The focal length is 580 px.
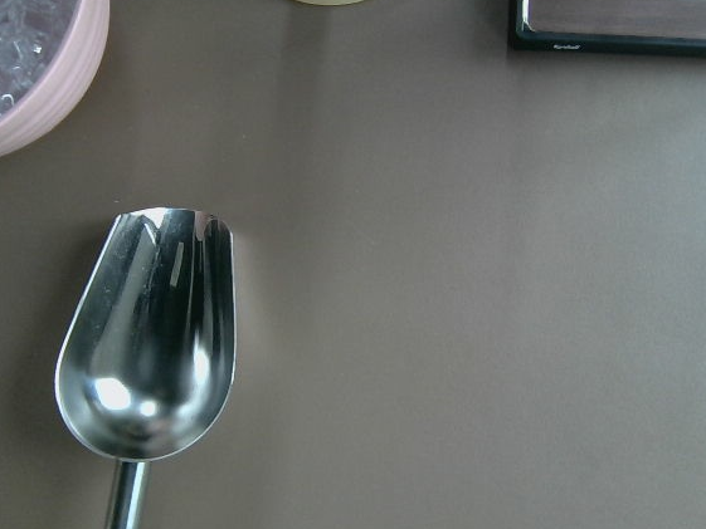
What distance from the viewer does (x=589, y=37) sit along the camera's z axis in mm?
365

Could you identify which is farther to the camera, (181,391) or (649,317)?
(649,317)

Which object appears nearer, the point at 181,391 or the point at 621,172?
the point at 181,391

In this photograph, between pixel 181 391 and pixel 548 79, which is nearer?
pixel 181 391

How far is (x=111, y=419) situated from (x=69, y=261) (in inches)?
4.12

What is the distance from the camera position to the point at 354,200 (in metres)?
0.370

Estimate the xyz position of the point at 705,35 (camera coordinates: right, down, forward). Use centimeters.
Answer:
(22.3, -14.5, 36.8)

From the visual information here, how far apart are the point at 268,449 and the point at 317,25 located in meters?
0.271

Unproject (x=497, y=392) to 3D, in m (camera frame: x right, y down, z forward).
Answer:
(0.091, 0.081, 0.364)

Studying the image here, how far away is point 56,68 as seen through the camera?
0.278m

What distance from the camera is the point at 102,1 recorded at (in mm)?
307

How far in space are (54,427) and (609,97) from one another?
0.409 m

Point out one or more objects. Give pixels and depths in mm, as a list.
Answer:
- shiny steel scoop [152,347]: 343 mm

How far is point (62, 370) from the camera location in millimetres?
330

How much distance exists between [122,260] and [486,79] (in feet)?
0.829

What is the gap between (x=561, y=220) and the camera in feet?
1.214

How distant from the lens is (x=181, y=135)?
37.2 centimetres

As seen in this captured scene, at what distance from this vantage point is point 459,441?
1.190 feet
